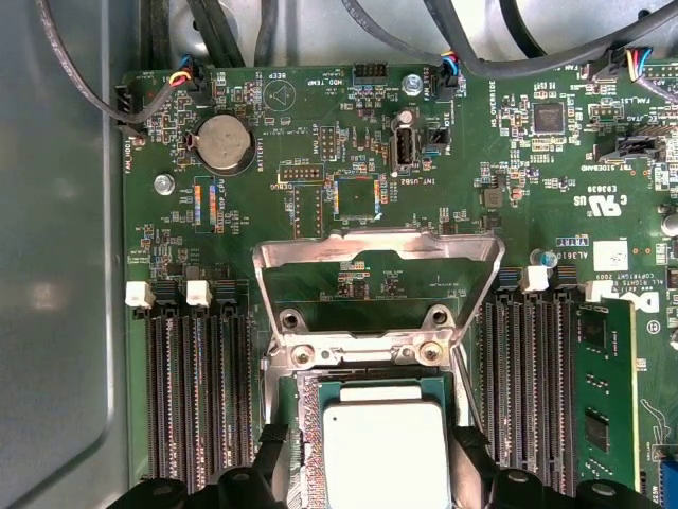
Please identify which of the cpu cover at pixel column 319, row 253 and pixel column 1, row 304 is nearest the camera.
It's pixel column 1, row 304.

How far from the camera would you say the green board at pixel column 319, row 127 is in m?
Approximately 0.158 m.

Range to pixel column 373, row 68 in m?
0.153 m.

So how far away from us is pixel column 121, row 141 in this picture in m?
Somewhere near 0.158 m.

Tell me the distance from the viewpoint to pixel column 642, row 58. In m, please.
Somewhere near 0.139 m.

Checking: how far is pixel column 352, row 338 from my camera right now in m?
Estimated at 0.150 m.

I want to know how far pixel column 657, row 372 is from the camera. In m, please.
About 0.158 m from the camera.

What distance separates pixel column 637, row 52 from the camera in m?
Maybe 0.139 m.

